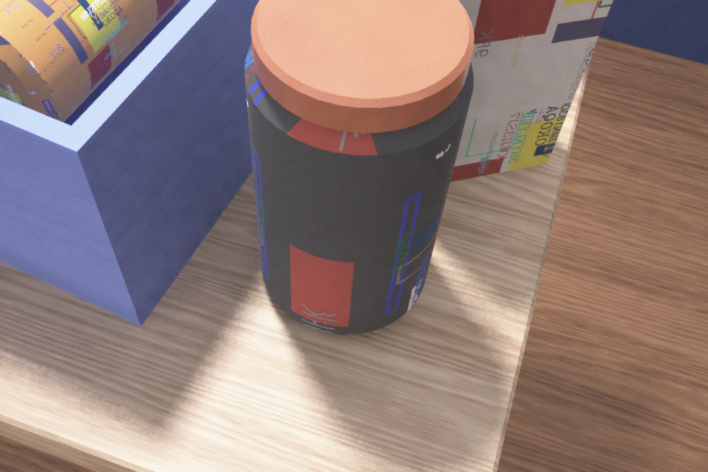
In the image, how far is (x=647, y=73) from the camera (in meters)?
1.860

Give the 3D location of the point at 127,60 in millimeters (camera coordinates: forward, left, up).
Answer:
(440, 132, 102)

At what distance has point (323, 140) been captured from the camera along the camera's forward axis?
24.2 centimetres

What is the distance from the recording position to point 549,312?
57.23 inches

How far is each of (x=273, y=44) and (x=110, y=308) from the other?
16.5 cm

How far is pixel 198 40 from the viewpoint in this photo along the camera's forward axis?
0.295 metres

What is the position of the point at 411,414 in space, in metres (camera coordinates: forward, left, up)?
(0.328, -0.025, -0.077)

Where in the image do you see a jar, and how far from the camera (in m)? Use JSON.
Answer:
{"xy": [354, 150], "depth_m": 0.242}

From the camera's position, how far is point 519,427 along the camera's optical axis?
131.7 cm

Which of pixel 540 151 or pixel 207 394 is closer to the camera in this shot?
pixel 207 394

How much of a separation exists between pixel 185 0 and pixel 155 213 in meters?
0.211

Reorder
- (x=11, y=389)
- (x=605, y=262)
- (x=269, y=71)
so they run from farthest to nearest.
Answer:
(x=605, y=262)
(x=11, y=389)
(x=269, y=71)

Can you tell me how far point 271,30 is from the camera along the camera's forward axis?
0.244 meters

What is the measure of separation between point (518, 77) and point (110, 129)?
18.7cm

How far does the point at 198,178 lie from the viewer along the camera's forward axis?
0.343 meters

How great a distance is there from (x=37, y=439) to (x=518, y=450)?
1092mm

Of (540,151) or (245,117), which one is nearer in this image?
(245,117)

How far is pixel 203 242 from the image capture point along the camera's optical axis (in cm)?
37.4
